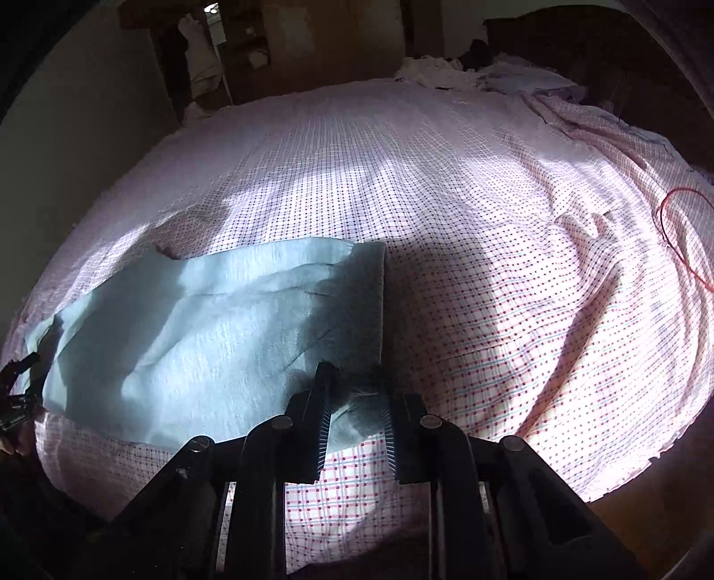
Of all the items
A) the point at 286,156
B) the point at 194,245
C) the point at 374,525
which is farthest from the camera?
the point at 286,156

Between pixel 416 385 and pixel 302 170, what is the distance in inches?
14.35

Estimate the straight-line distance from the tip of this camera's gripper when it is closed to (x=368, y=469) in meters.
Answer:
0.063

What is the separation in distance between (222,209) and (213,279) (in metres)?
0.178

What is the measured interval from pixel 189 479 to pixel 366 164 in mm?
416

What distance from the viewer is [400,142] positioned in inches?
16.86

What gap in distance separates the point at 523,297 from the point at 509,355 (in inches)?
2.21

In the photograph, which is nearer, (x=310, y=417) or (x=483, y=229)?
(x=310, y=417)

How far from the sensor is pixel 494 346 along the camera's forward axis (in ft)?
0.591

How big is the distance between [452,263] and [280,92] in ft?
9.983

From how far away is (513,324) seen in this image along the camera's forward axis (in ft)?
0.613

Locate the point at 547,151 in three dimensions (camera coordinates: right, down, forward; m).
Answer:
(0.367, -0.289, 0.374)

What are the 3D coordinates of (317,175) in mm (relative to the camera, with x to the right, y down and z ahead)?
(-57, -189, 376)

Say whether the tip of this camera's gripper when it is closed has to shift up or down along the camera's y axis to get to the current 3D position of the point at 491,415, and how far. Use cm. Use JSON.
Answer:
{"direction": "down", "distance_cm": 3.6}

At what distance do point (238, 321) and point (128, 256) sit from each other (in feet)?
1.061

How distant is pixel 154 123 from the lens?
2.063 meters

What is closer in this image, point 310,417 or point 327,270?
point 310,417

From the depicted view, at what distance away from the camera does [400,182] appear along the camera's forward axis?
12.98 inches

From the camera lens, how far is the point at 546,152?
14.70 inches

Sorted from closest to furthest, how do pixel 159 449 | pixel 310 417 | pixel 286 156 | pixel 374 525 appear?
pixel 310 417 < pixel 374 525 < pixel 159 449 < pixel 286 156

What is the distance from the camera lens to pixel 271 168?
42.7 cm

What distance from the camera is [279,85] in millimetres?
2117

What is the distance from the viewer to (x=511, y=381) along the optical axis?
16.2 centimetres

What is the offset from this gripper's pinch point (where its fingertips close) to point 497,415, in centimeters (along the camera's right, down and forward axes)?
(9.0, 3.6, 2.1)

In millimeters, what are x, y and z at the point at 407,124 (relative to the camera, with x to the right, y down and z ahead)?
(111, -384, 498)

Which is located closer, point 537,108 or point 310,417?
point 310,417

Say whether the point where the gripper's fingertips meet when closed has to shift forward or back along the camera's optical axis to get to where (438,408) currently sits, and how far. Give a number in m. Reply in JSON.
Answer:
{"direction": "forward", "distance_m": 0.032}
